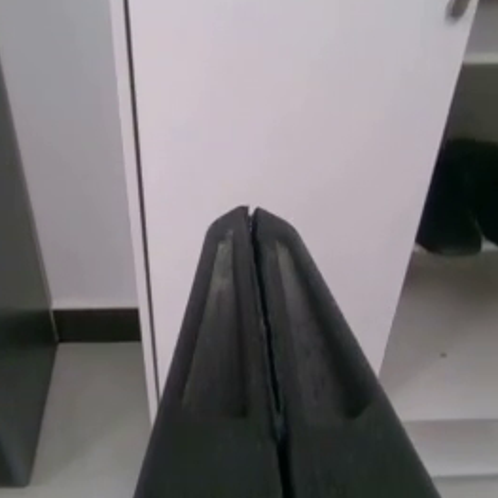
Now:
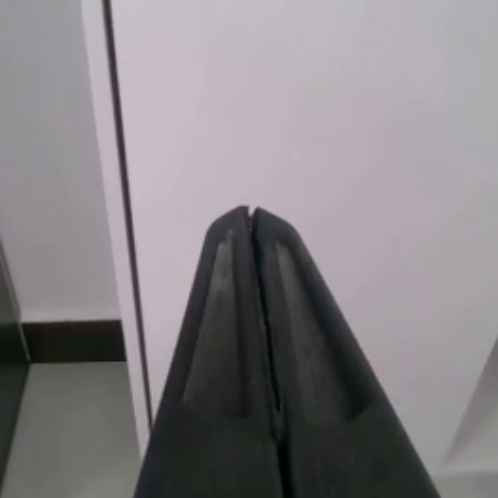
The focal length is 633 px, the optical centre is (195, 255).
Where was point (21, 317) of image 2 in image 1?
[52, 304]
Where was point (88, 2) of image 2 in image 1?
[126, 109]
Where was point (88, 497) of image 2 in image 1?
[106, 443]
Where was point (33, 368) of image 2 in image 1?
[61, 346]
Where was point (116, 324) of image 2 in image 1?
[133, 311]
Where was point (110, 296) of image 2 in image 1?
[128, 287]
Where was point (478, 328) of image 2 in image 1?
[382, 310]
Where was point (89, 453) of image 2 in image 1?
[107, 411]
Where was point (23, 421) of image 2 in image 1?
[54, 387]
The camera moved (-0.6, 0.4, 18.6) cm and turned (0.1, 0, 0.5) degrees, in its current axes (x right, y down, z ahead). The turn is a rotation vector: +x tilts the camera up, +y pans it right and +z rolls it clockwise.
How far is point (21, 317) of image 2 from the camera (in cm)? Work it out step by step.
Match in image 1: (52, 304)
Lens distortion: small
Corrected for the turn = (52, 304) rotated by (-0.1, 0, -0.5) degrees = (52, 306)
Disparity in x = 52 - 21 = 31 px
Pixels from centre = 52 - 195 = -143 px
Depth = (focal length * move right - pixels from centre * move ahead) / disparity = (633 * (-0.6) - (-143) * 18.6) / 31 = (-379.8 - (-2659.8)) / 31 = 2280 / 31 = 73.5 cm
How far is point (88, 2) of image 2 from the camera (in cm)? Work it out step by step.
Match in image 1: (126, 109)
Lens distortion: small
Corrected for the turn = (126, 109) rotated by (-0.1, 0, -0.5) degrees = (125, 111)
Disparity in y = 111 - 2 = 109 px
Pixels from centre = 111 - 255 = -144 px
Depth = (focal length * move down - pixels from centre * move ahead) / disparity = (633 * 0.4 - (-144) * 18.6) / 109 = (253.2 - (-2678.4)) / 109 = 2931.6 / 109 = 26.9 cm
